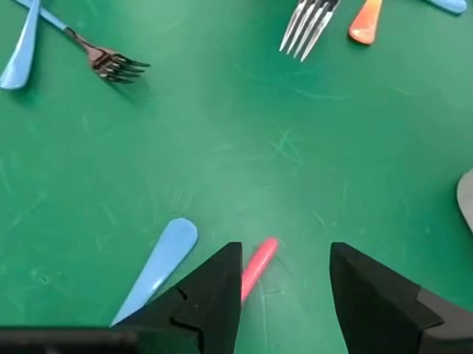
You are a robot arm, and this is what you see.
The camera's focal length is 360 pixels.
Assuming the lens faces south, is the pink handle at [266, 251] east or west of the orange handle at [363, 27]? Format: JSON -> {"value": "east"}
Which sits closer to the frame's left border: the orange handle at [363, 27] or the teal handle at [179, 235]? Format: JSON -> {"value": "the teal handle"}
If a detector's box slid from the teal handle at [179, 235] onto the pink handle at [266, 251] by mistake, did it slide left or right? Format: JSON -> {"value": "right"}
